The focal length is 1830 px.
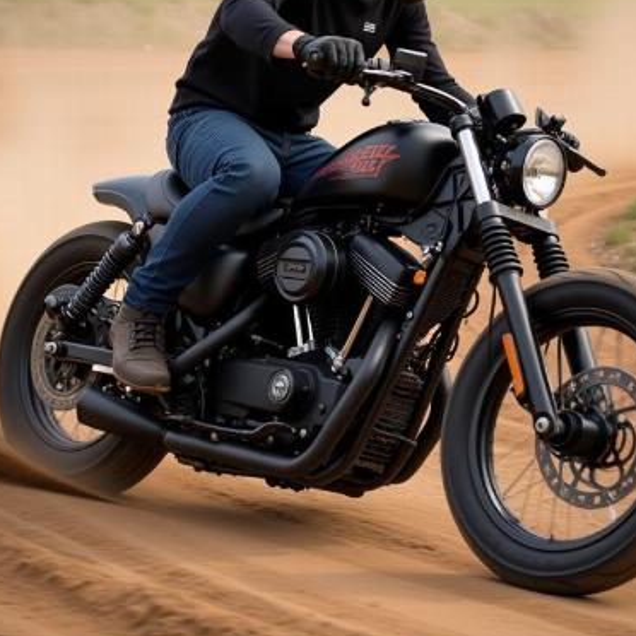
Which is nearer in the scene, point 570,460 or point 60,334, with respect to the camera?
point 570,460

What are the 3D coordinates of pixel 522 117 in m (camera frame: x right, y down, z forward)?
(0.63, -0.62, 5.65)

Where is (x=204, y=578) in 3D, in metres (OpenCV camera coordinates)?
(-0.33, 0.75, 5.28)

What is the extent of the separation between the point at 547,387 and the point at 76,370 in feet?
7.74

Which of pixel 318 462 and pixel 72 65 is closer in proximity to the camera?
pixel 318 462

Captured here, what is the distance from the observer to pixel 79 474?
6.86 meters

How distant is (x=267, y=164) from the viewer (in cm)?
610

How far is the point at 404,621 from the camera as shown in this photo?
4977 millimetres

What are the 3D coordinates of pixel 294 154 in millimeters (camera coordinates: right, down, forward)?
(-81, -575, 6425)

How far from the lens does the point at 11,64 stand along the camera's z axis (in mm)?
17698

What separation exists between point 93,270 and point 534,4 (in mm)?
19749

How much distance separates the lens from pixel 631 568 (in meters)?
5.20

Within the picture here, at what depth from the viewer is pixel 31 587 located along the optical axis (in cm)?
514

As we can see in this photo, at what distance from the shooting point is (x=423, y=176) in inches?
228

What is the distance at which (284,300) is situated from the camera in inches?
243

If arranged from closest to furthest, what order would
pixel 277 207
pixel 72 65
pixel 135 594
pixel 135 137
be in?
pixel 135 594, pixel 277 207, pixel 135 137, pixel 72 65

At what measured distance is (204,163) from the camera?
6.22m

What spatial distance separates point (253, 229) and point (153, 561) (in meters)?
1.34

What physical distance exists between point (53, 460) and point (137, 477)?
413mm

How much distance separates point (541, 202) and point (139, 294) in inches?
61.5

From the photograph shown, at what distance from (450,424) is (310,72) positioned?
1.18 metres

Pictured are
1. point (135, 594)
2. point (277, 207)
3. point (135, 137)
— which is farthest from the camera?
point (135, 137)

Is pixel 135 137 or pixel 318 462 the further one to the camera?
pixel 135 137
